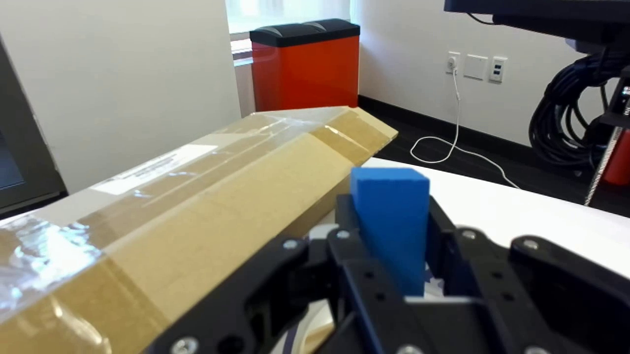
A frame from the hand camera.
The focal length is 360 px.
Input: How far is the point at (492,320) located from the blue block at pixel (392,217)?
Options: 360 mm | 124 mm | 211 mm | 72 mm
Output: 72 mm
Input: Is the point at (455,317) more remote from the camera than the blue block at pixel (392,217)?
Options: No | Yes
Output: No
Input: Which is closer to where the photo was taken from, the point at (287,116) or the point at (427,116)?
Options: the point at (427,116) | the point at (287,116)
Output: the point at (287,116)
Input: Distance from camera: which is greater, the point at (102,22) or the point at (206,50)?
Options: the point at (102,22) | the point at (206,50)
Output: the point at (206,50)
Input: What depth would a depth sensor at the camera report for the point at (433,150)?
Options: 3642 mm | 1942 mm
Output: 1942 mm
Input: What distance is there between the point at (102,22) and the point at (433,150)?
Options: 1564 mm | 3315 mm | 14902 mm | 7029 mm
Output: 1564 mm
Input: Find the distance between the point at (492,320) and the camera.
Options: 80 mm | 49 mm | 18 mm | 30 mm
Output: 80 mm
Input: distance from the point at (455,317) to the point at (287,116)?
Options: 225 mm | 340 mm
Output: 225 mm
